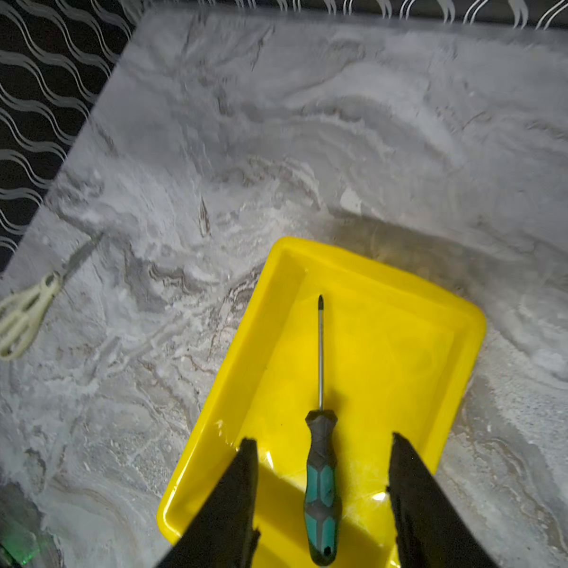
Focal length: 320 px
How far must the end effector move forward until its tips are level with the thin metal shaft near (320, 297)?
21.2 cm
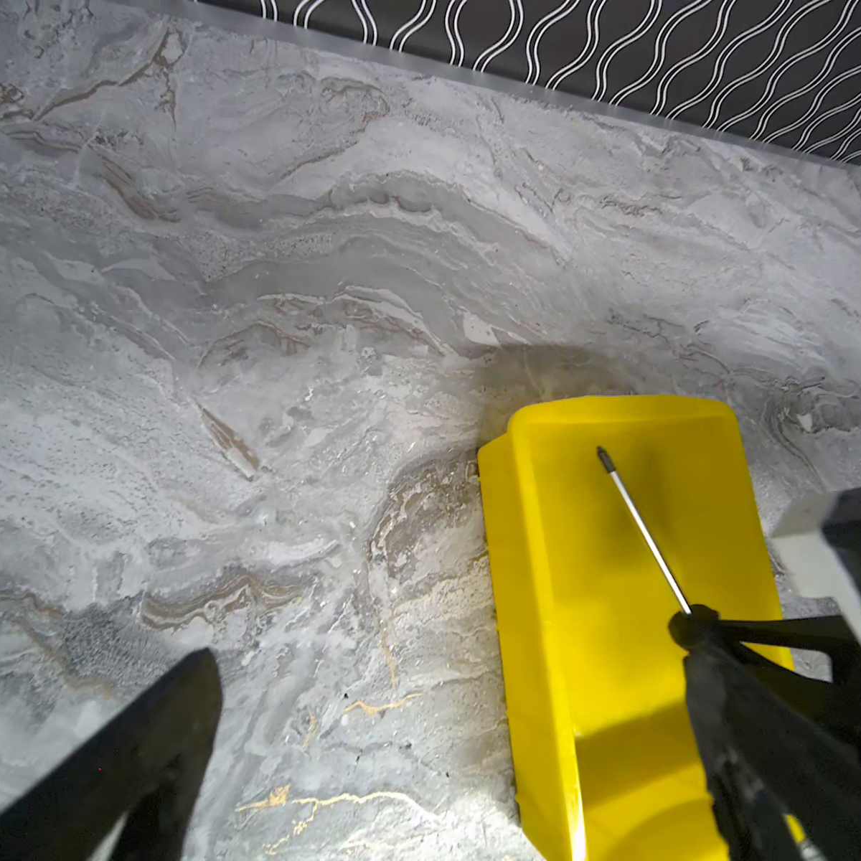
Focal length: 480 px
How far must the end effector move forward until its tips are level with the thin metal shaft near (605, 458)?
22.6 cm
